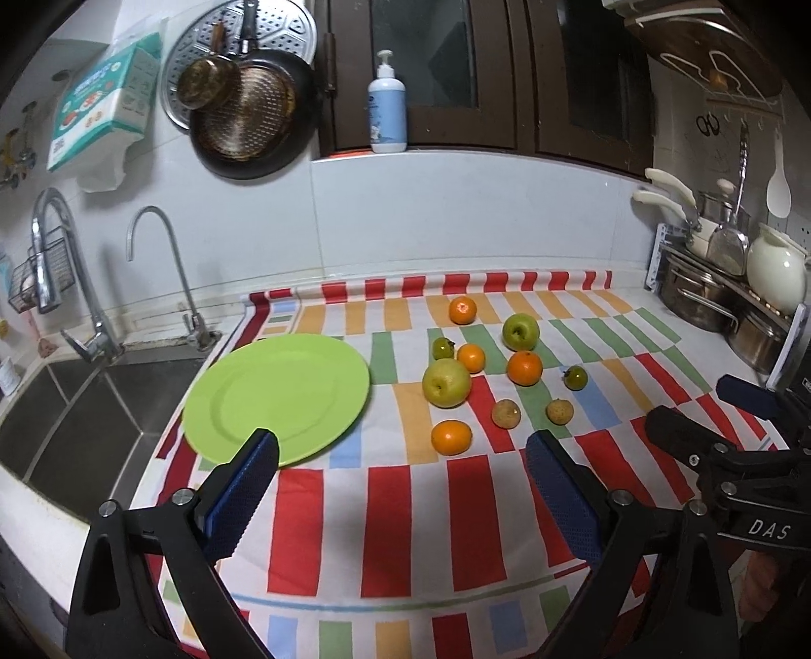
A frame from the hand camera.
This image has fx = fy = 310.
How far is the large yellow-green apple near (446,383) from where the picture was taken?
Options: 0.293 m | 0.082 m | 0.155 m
0.293 m
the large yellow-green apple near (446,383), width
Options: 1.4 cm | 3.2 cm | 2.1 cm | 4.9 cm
4.9 cm
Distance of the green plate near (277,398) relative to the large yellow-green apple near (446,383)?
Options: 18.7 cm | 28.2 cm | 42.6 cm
18.7 cm
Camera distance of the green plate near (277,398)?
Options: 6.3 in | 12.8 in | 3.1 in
12.8 in
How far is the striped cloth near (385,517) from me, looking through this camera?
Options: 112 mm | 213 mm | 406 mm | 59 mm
213 mm
